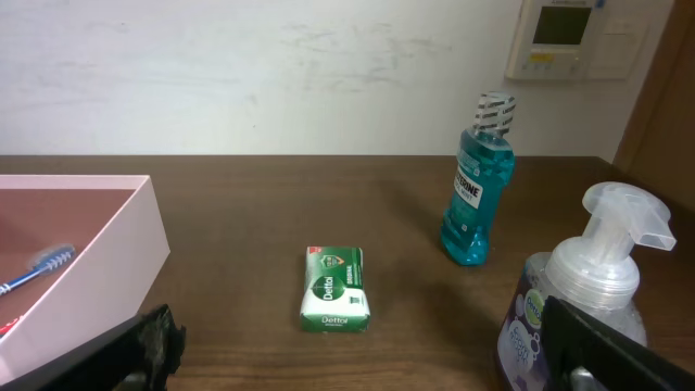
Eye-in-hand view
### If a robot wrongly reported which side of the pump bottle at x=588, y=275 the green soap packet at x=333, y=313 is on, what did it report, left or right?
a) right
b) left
a) right

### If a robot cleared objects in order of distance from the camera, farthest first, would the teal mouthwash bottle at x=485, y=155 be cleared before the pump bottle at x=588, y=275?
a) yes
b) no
a) yes

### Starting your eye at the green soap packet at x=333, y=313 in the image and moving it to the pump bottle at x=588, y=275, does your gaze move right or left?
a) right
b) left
a) right

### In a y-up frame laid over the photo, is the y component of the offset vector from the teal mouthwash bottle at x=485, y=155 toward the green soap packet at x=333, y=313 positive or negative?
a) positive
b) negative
b) negative

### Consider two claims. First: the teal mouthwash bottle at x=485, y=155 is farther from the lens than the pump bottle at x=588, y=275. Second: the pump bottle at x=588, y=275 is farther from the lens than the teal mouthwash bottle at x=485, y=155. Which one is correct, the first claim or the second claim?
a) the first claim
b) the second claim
a) the first claim

